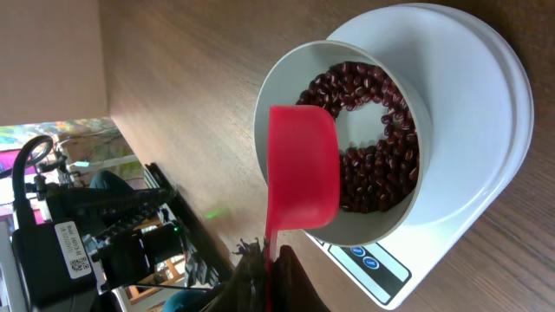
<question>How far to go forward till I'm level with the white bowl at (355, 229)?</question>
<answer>7.1cm</answer>
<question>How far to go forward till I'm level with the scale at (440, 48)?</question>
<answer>8.9cm</answer>
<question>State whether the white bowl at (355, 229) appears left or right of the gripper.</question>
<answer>right</answer>
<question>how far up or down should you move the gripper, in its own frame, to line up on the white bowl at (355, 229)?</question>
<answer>down by 4.5cm</answer>
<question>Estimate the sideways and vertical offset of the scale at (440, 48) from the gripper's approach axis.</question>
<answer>right by 8.8cm, up by 6.1cm</answer>
